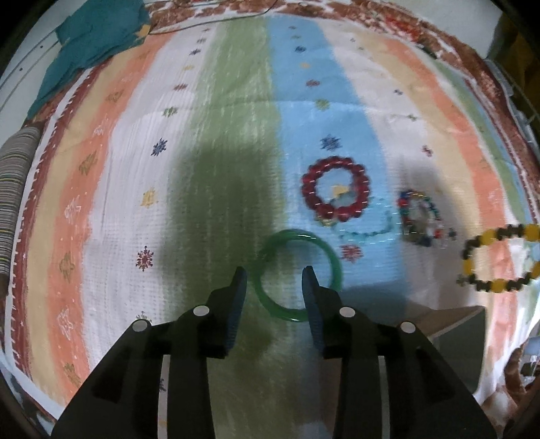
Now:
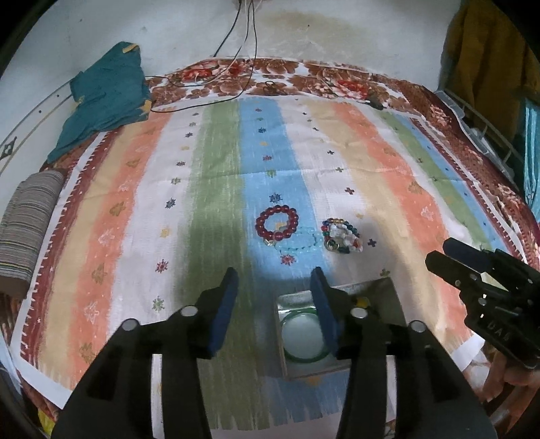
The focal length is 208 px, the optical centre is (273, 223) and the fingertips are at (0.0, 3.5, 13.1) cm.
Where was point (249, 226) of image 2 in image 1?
[290, 190]
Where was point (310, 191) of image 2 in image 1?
[381, 142]
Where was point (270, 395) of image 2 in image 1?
out of view
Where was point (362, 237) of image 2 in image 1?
[444, 224]
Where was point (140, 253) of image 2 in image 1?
[113, 235]
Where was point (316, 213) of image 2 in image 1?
[390, 178]
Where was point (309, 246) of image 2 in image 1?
[382, 232]
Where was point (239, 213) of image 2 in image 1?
[273, 166]
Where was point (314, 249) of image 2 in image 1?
[388, 238]
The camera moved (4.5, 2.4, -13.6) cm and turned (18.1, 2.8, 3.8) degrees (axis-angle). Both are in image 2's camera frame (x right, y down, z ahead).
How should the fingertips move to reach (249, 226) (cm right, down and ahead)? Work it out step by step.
Same point in image 1: (290, 190)
Lens distortion: small
Corrected for the turn = (290, 190) rotated by (-18.1, -2.8, -3.8) degrees = (280, 256)
Parallax in x = 280 - 249 = 31 px
Pixels from centre = 280 - 273 = 7 px
Depth = (focal length · move right - pixels from centre · move ahead) / parallax = (208 · 4.5 - 7 · (-13.6)) / 31 = (936 - (-95.2)) / 31 = 1031.2 / 31 = 33.3 cm
Right of the camera = (x - centre x) · depth / focal length = (249 - 273) · 33.3 / 208 = -3.8 cm
Down from the camera = (y - centre y) · depth / focal length = (226 - 223) · 33.3 / 208 = 0.5 cm
Offset = (right, down, depth) - fingertips = (-3.8, 0.5, 33.3) - (0.0, 3.5, 13.1) = (-3.8, -3.0, 20.2) cm
Would closing now pinch that exact spot? no
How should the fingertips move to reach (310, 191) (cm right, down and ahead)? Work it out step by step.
Same point in image 1: (381, 142)
Lens distortion: too large to triangulate
Estimated depth ≈ 37.1 cm
Right of the camera = (x - centre x) · depth / focal length = (310 - 273) · 37.1 / 208 = 6.6 cm
Down from the camera = (y - centre y) · depth / focal length = (191 - 223) · 37.1 / 208 = -5.7 cm
Offset = (right, down, depth) - fingertips = (6.6, -5.7, 37.1) - (0.0, 3.5, 13.1) = (6.6, -9.2, 24.0) cm
Would closing now pinch that exact spot? no
